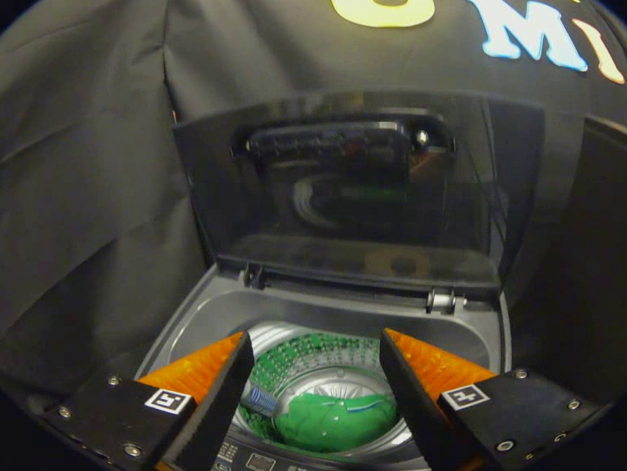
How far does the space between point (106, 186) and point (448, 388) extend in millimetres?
709

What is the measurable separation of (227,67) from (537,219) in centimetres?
101.7

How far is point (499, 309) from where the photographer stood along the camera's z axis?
0.253m

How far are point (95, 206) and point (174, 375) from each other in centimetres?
60.6

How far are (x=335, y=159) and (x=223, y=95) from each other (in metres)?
0.551

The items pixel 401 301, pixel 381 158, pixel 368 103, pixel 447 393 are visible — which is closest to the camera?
pixel 447 393

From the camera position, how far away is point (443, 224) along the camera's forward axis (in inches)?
9.16

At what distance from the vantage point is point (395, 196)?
0.746ft

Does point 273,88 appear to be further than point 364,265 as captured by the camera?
Yes

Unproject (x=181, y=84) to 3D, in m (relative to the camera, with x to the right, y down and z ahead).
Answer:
(-0.356, -0.453, 0.537)

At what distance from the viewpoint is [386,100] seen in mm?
170

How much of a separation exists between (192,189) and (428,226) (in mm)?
262

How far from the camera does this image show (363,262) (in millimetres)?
299

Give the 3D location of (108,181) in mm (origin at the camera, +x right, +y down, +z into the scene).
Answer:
(-489, -140, 487)

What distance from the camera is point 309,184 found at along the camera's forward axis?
0.800 ft

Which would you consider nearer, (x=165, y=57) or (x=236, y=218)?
(x=236, y=218)

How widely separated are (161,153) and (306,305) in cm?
57.4

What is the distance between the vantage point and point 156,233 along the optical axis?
2.001ft

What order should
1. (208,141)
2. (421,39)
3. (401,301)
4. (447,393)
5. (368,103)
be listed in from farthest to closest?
(421,39) > (401,301) > (208,141) > (368,103) > (447,393)

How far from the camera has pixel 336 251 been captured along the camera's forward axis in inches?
11.79

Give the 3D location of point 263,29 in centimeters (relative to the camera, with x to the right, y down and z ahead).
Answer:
(-13.6, -60.8, 48.2)

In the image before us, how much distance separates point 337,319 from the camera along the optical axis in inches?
12.64

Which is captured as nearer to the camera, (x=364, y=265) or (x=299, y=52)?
(x=364, y=265)
